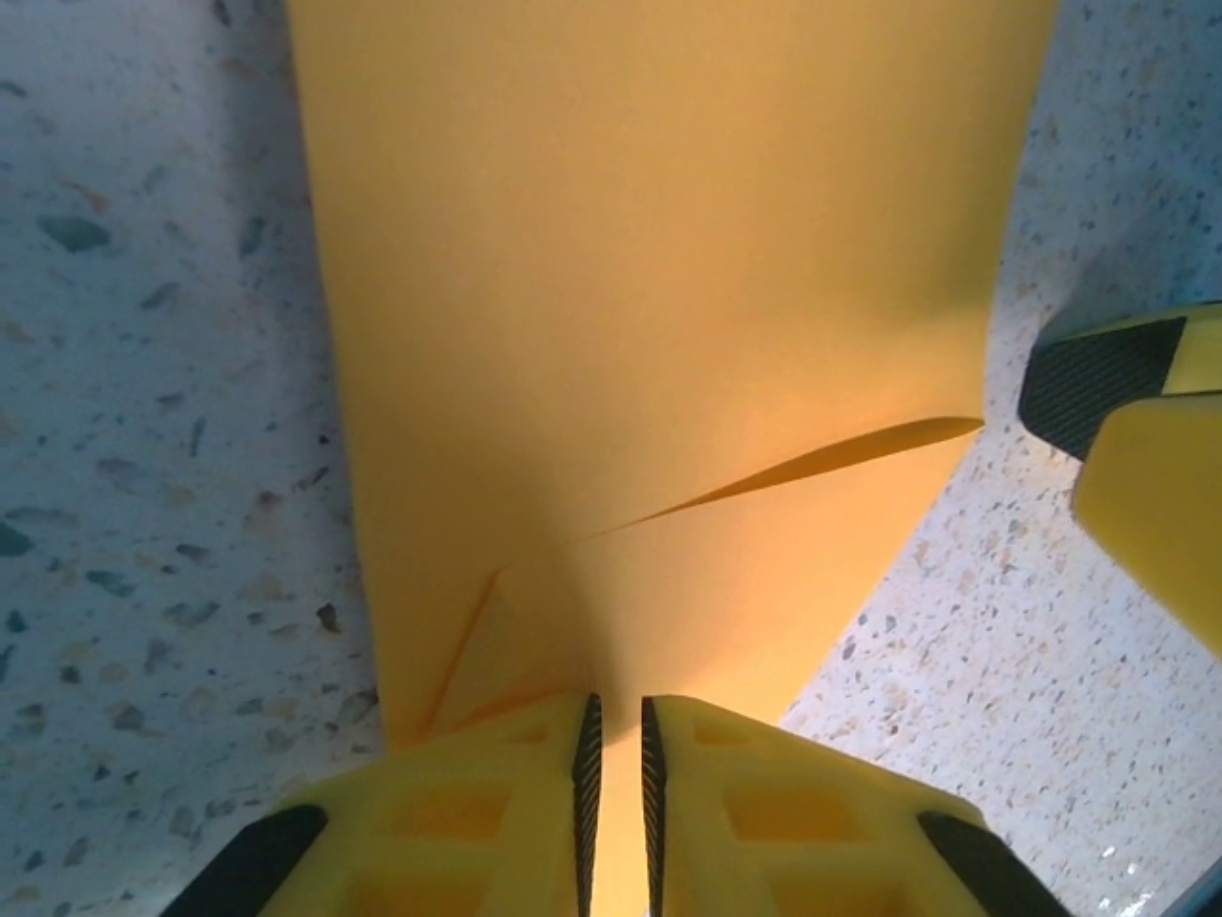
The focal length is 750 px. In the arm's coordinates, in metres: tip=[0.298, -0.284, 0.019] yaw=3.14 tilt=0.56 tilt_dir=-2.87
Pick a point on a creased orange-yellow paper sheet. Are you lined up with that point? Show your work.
Creased orange-yellow paper sheet: at (659, 253)
Going straight down, the gripper lands at: (596, 703)
Offset right in the picture ≈ 0.009 m
Offset up in the picture ≈ 0.058 m
Picture right, in the arm's axes = (cos(yaw), sin(yaw)) = (cos(3.14), sin(3.14)) = (-1.000, 0.002)
Picture up, in the arm's axes = (-sin(yaw), cos(yaw)) = (-0.002, -1.000)
Move = offset right × picture right + offset up × picture up = 0.009 × (-1.000, 0.002) + 0.058 × (-0.002, -1.000) = (-0.009, -0.058) m
Goal = tip + move = (0.298, -0.284) + (-0.009, -0.058) = (0.289, -0.342) m
Length of the move = √((-0.009)² + (-0.058)²) = 0.059 m
Lined up (within 0.02 m)? 0.059 ≥ 0.02, so no
